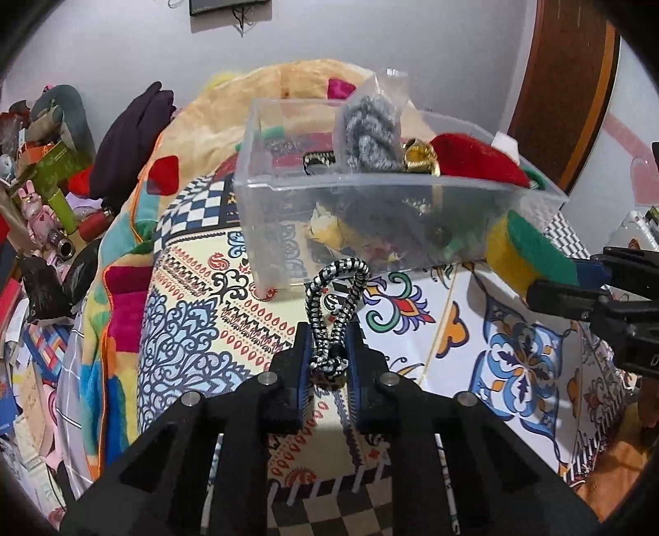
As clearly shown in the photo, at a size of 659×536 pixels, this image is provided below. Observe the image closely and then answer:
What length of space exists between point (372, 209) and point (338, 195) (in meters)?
0.020

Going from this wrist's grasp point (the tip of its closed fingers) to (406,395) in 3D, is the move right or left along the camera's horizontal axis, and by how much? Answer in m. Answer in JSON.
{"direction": "right", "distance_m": 0.024}

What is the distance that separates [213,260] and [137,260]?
22.7 cm

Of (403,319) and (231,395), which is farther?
(403,319)

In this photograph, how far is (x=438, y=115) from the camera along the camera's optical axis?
23.3 centimetres

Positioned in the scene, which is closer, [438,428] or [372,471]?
[438,428]

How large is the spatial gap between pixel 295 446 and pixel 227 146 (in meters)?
0.519

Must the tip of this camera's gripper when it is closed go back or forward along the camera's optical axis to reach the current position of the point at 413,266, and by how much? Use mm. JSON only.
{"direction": "forward", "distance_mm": 36}

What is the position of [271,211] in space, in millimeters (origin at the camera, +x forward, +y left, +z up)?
(102, 24, 23)

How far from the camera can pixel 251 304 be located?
14.5cm

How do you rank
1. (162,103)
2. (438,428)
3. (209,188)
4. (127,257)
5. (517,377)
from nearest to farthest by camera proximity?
(438,428), (517,377), (209,188), (127,257), (162,103)

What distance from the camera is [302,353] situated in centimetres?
9.3

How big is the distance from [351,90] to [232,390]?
2.264 ft

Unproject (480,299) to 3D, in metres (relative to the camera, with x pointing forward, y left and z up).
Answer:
(0.160, -0.109, -0.024)

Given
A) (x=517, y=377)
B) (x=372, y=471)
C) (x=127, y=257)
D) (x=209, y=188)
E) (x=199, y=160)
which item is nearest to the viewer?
(x=372, y=471)

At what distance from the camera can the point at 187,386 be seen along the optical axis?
10.8 centimetres

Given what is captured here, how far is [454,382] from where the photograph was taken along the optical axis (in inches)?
4.74

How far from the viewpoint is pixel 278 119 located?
208 mm

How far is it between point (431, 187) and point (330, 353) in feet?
0.304

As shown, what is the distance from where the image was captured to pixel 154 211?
0.396 meters

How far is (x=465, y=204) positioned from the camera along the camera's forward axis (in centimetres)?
12.5

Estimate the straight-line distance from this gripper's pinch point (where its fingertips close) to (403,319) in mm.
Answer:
47

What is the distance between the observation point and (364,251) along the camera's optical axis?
5.60 inches

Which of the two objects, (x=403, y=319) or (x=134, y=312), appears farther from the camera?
(x=134, y=312)

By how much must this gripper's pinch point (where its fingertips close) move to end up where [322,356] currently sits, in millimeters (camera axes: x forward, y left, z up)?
(-18, 3, -7)

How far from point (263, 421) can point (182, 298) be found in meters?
0.112

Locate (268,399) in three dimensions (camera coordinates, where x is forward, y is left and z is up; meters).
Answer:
(0.070, 0.019, -0.042)
